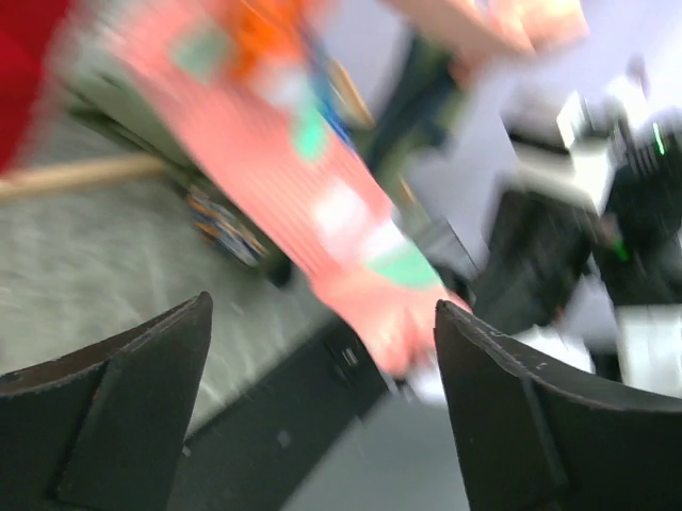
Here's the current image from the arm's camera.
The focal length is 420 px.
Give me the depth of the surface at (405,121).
13.5 inches
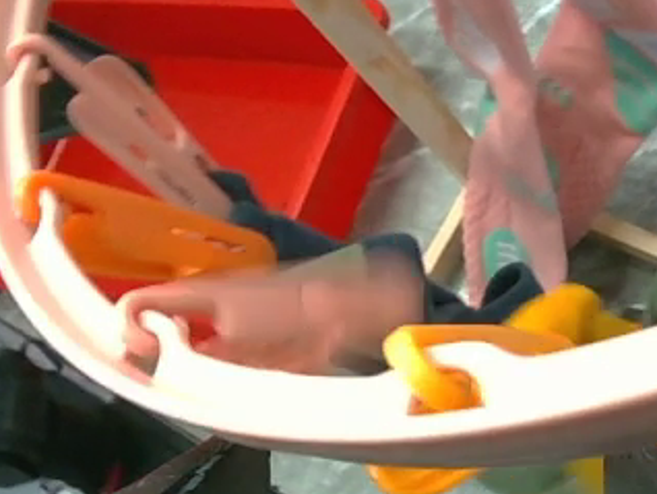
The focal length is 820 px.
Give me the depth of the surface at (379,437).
4.3 inches
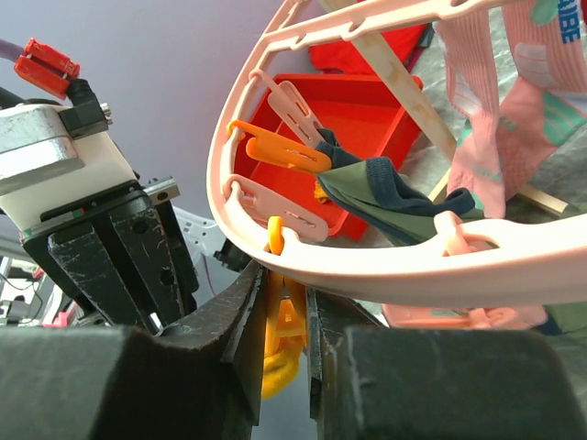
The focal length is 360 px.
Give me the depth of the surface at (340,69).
30.8 inches
